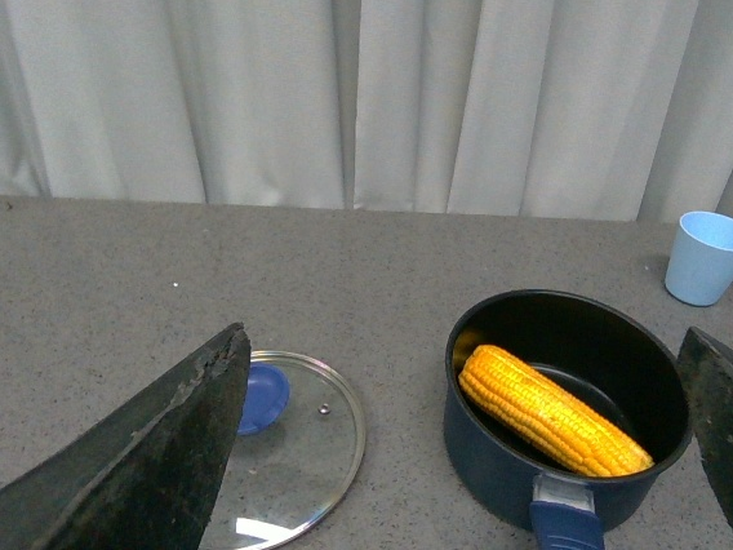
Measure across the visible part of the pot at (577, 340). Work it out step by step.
Real size ~ 15.9 cm
Edge pixels: (452, 333), (652, 483)
Apparent size = sqrt((652 - 452)**2 + (483 - 333)**2) = 250 px
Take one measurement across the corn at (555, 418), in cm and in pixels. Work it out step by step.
Real size ~ 4.4 cm
Edge pixels: (536, 446), (572, 395)
Apparent size = sqrt((572 - 536)**2 + (446 - 395)**2) = 62 px
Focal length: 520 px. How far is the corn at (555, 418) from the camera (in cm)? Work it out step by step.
Depth = focal length * real size / apparent size = 520 * 4.4 / 62 = 36.9 cm
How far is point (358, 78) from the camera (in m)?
0.603
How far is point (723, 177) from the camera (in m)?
0.683
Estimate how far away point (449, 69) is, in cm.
60.1
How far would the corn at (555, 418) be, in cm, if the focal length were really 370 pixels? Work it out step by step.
Depth = focal length * real size / apparent size = 370 * 4.4 / 62 = 26.3 cm
